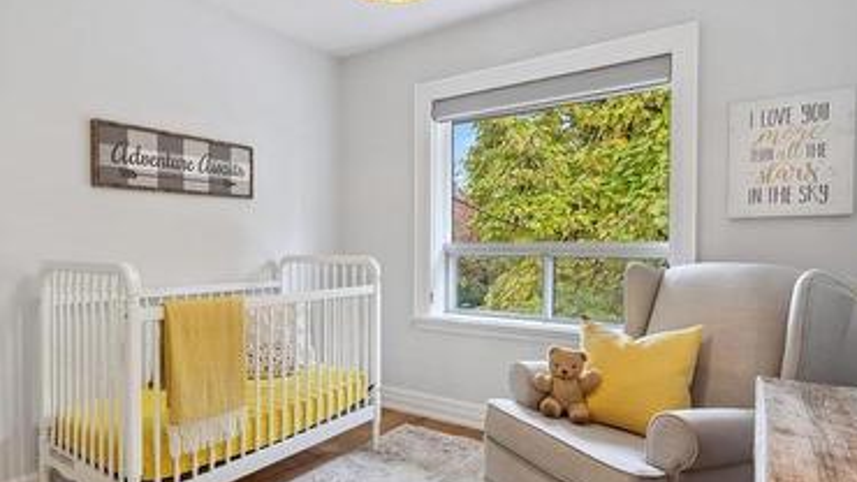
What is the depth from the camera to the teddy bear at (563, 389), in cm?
182.2
